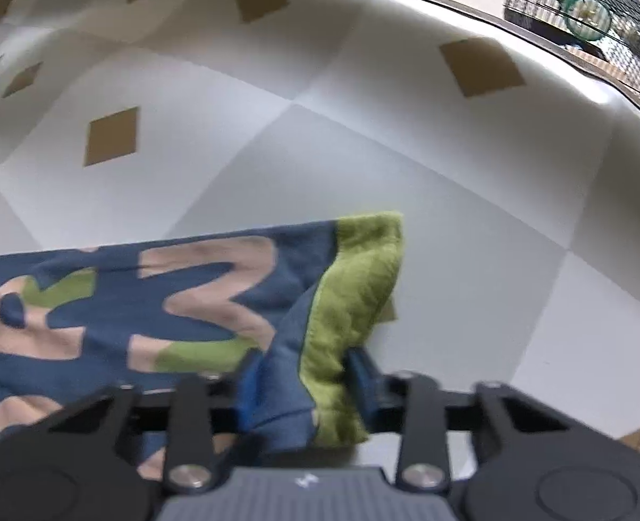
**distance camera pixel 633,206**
It's 0.18m away.

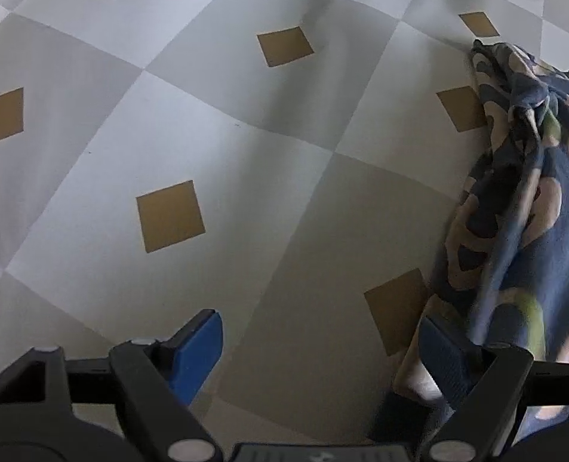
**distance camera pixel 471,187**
It's 0.31m away.

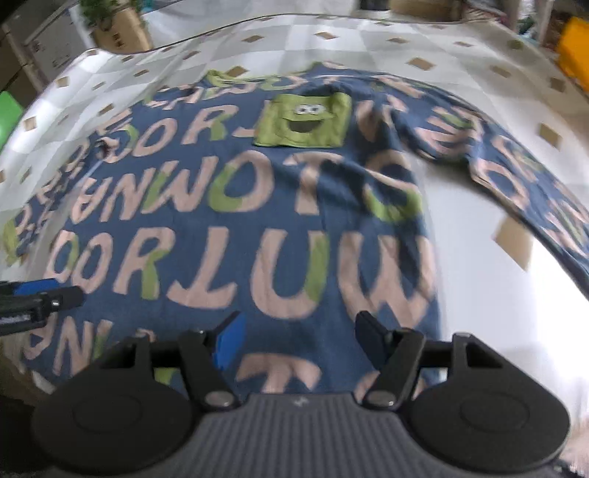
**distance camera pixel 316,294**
It's 0.19m away.

